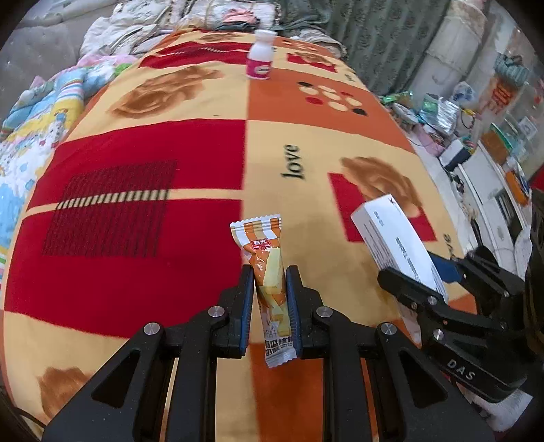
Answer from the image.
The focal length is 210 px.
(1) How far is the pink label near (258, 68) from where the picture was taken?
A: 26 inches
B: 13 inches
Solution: B
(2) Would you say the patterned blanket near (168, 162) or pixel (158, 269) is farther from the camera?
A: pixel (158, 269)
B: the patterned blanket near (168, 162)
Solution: B
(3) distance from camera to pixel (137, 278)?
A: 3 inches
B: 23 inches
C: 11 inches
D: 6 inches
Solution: D
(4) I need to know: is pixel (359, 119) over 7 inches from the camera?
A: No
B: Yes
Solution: B
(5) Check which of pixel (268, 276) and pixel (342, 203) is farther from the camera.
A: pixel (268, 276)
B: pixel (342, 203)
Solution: B
